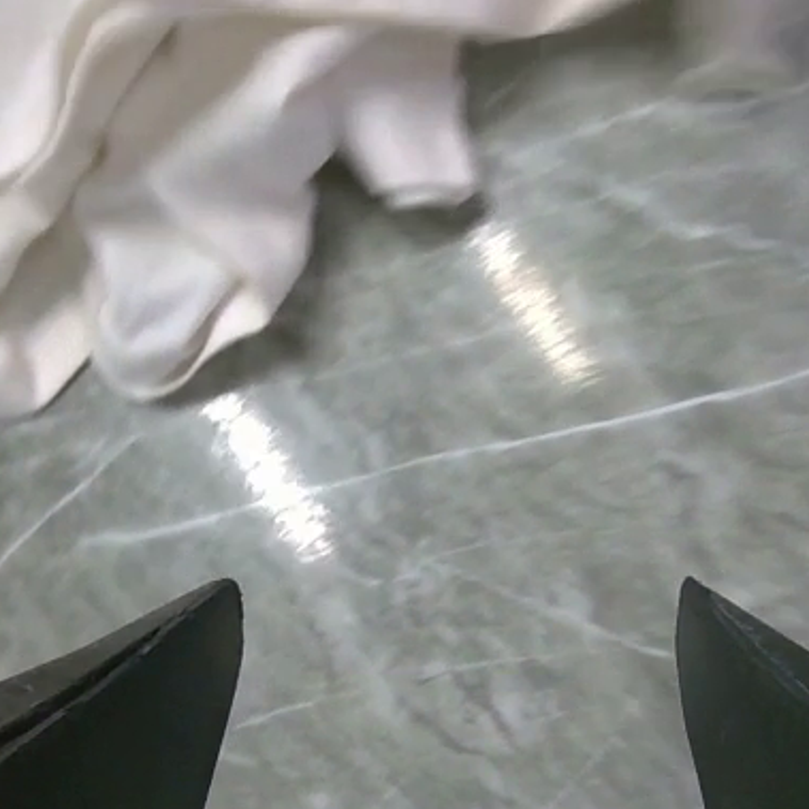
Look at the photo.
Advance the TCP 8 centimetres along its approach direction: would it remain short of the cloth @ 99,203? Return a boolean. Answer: True
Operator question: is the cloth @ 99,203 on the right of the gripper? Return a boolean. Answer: False
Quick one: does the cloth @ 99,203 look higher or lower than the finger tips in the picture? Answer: Higher
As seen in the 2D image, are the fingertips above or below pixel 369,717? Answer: Above
